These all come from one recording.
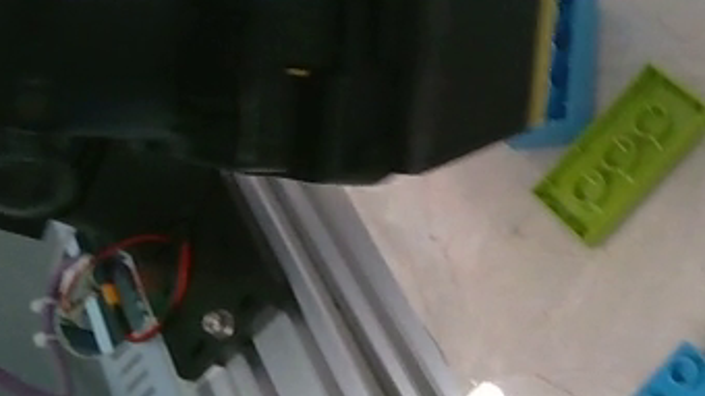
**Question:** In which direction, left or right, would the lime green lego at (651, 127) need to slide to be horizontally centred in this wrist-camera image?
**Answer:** Left.

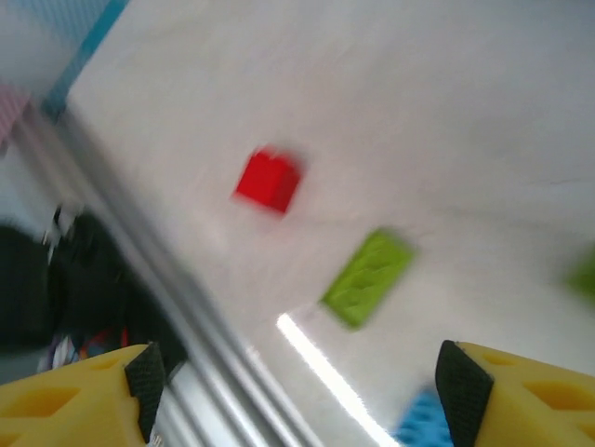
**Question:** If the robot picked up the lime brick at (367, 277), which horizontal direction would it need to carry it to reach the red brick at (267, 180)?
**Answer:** Left.

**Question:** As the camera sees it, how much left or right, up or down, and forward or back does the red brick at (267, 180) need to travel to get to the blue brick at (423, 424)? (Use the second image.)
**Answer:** Right: 0.091m, down: 0.142m, back: 0.057m.

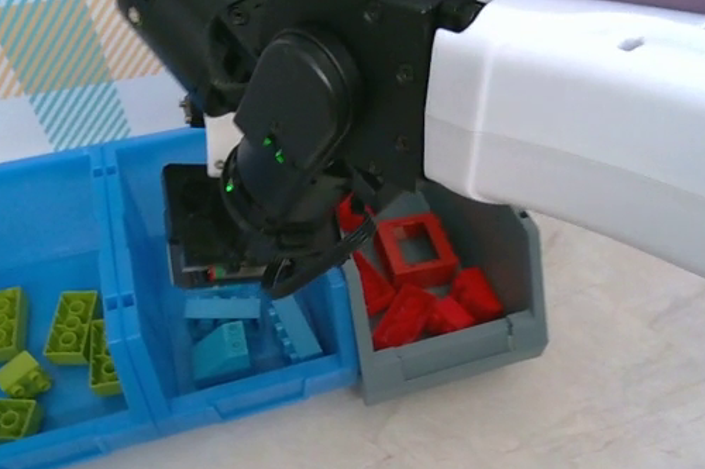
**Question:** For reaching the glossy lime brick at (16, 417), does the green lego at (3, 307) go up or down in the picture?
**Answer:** Down.

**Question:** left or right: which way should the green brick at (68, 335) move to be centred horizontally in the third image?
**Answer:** Right.

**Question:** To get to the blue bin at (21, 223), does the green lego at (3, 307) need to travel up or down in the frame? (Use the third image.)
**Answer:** Up.

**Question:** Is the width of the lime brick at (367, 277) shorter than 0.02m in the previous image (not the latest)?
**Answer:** No.

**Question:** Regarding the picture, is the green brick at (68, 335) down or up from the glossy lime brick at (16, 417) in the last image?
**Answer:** Up.

